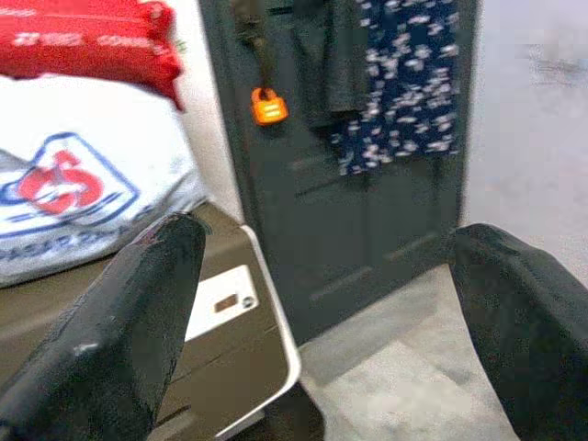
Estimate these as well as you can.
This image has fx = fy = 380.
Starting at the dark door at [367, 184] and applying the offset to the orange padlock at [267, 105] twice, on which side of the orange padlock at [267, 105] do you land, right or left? left
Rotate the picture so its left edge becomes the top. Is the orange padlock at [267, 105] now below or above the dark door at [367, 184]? above
